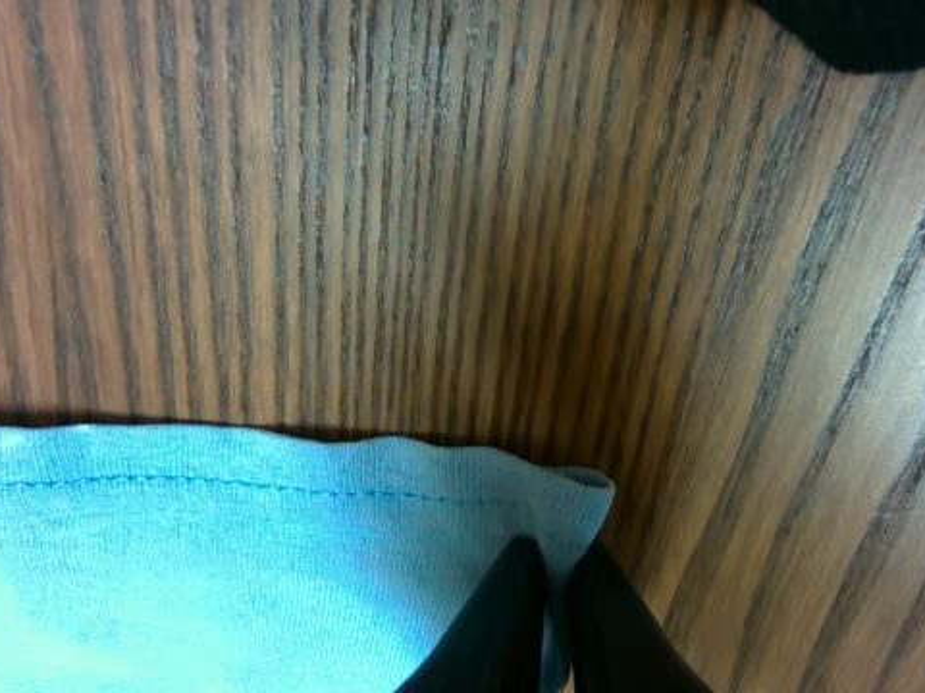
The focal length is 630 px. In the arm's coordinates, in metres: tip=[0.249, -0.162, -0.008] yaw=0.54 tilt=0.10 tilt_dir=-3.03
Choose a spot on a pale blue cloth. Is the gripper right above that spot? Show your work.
Pale blue cloth: pixel (180, 557)
Where the gripper would land: (552, 573)
Error right in the picture: about -0.063 m
Error up in the picture: about -0.003 m
Picture right, in the arm's axes = (cos(yaw), sin(yaw)) = (cos(0.54), sin(0.54)) = (0.858, 0.514)
Picture up, in the arm's axes = (-sin(yaw), cos(yaw)) = (-0.514, 0.858)
Move = error right * picture right + error up * picture up = -0.063 * (0.858, 0.514) + (-0.003) * (-0.514, 0.858) = (-0.053, -0.035) m
Goal = tip + move = (0.249, -0.162) + (-0.053, -0.035) = (0.196, -0.197) m
Length of the move = sqrt((-0.053)^2 + (-0.035)^2) = 0.064 m
Lined up (within 0.02 m)? 0.064 >= 0.02, so no
